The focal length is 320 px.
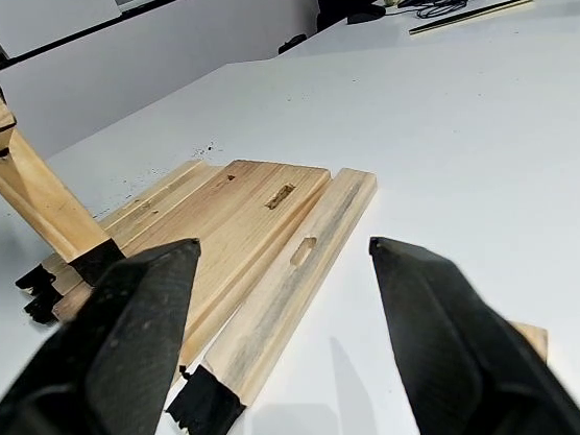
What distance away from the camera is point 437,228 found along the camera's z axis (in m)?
0.231

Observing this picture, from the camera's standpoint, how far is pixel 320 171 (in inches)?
11.50

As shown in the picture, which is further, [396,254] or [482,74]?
[482,74]

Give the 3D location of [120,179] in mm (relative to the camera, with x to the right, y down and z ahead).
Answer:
(-268, -59, 512)

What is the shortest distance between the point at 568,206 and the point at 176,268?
0.826 ft

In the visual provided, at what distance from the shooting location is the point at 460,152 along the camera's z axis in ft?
0.956

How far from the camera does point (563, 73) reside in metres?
0.341

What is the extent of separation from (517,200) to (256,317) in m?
0.204

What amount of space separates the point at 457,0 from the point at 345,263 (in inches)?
30.51

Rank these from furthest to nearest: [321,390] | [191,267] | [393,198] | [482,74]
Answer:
[482,74] > [393,198] > [321,390] > [191,267]

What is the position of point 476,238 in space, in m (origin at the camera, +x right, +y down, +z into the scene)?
(0.128, 0.014, 0.214)

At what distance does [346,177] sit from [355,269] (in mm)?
92

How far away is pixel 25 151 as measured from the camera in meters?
0.243

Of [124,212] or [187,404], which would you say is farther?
[124,212]

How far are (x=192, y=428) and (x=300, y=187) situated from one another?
7.57 inches

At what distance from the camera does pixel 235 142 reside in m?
0.486

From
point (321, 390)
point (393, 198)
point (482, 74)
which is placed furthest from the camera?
point (482, 74)

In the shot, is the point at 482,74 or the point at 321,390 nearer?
the point at 321,390

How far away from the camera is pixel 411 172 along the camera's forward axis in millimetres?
293

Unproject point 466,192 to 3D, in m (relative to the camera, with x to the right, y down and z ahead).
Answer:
(0.141, -0.020, 0.251)

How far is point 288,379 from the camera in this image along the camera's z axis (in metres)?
0.180

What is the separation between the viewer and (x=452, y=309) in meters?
0.060

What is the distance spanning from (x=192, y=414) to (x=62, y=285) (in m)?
0.199
